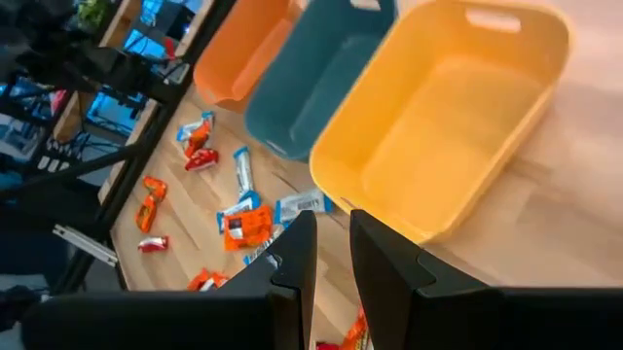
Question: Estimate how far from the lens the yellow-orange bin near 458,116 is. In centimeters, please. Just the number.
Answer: 30.7

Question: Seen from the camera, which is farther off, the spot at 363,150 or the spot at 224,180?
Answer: spot at 224,180

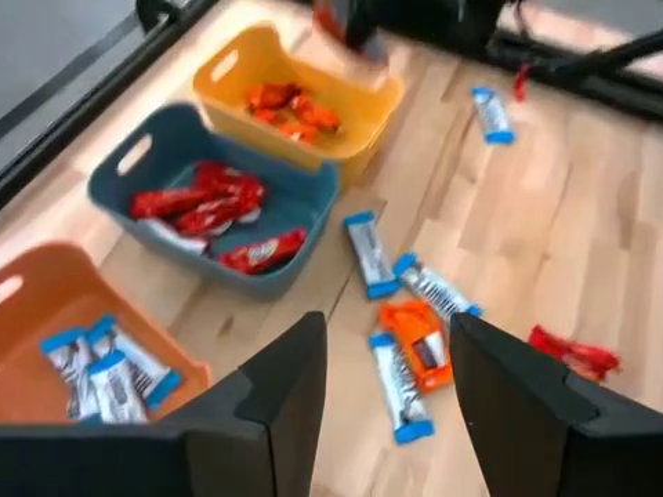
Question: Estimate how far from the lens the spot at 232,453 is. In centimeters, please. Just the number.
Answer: 4.6

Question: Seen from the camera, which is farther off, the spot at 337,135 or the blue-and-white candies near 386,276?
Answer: spot at 337,135

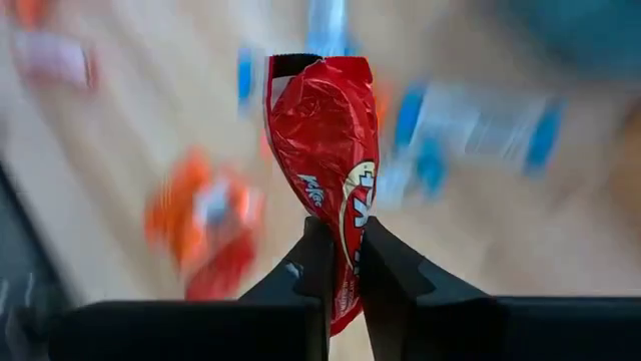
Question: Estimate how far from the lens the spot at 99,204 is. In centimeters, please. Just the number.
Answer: 29.2

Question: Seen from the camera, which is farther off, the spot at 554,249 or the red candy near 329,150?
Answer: spot at 554,249

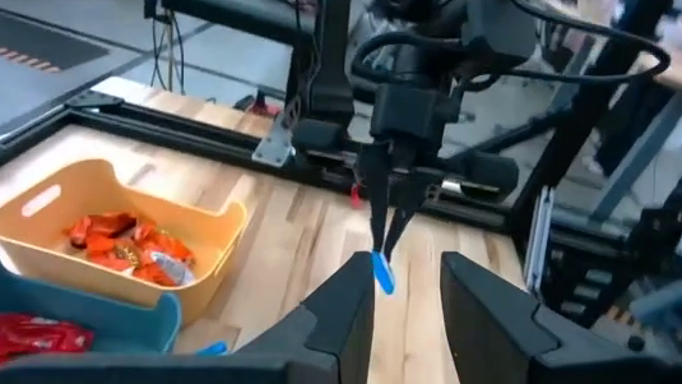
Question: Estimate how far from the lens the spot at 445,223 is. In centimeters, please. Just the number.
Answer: 66.8

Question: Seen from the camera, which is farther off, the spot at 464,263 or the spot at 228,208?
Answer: spot at 228,208

